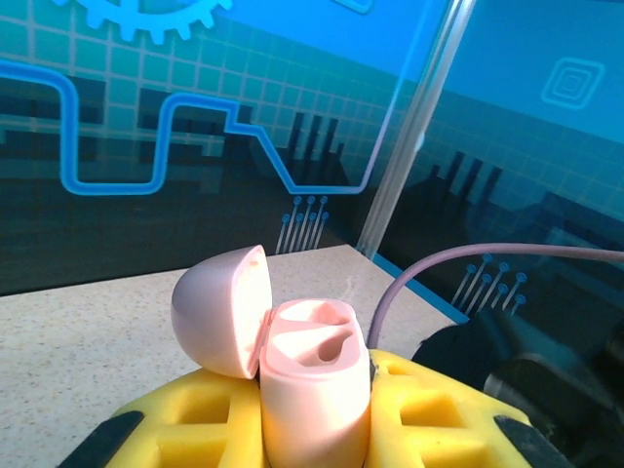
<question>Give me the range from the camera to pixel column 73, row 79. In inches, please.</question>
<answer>approximately 17.3 inches</answer>
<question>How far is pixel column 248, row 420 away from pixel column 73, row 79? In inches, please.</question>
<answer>approximately 20.1 inches</answer>
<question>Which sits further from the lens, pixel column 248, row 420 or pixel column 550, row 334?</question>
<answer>pixel column 550, row 334</answer>
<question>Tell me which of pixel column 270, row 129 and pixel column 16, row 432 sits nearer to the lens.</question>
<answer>pixel column 16, row 432</answer>
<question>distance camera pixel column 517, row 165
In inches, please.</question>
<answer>approximately 28.3 inches</answer>
